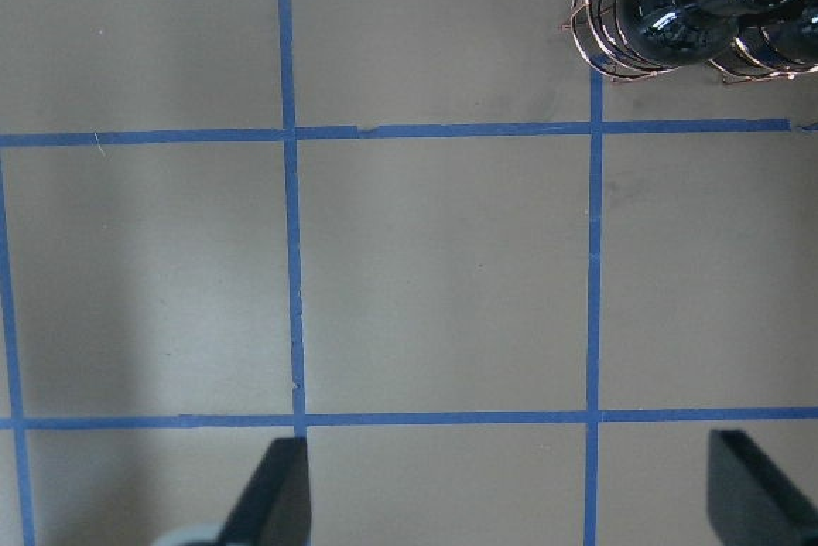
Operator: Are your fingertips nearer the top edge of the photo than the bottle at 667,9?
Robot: No
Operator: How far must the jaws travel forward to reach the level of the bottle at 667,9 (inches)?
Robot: 7.7 inches
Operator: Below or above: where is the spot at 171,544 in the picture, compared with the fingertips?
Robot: Below
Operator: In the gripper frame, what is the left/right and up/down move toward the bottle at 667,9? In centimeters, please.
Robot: Right: 9.7 centimeters and up: 13.9 centimeters
